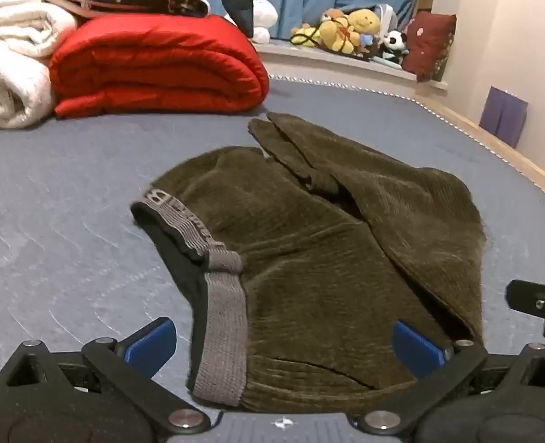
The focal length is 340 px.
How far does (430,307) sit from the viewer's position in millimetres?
347

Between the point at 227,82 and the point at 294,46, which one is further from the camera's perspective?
the point at 294,46

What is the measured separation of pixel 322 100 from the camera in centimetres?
116.6

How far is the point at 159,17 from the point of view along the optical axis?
739 mm

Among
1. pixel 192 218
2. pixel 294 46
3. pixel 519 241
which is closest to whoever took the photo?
pixel 192 218

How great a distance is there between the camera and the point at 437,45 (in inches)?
52.50

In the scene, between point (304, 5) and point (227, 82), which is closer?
point (227, 82)

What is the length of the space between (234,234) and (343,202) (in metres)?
0.190

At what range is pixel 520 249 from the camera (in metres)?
0.503

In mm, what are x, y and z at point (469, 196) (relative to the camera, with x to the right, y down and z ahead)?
(349, -51, 525)

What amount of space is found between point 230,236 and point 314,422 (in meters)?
0.334

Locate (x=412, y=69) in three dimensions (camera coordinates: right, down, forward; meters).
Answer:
(0.689, -0.782, 1.467)

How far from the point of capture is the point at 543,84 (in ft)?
3.539

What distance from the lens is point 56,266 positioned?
13.35 inches

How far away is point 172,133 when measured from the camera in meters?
0.723

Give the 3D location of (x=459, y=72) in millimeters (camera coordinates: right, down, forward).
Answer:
(964, -807, 1444)

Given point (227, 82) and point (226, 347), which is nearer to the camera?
point (226, 347)

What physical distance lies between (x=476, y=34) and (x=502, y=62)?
20.3 cm

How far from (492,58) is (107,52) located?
69.99 inches

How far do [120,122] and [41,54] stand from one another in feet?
1.123

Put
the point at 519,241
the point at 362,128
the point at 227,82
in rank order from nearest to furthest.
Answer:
the point at 519,241 < the point at 227,82 < the point at 362,128

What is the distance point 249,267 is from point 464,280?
0.836ft

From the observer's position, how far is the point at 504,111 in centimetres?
119.2
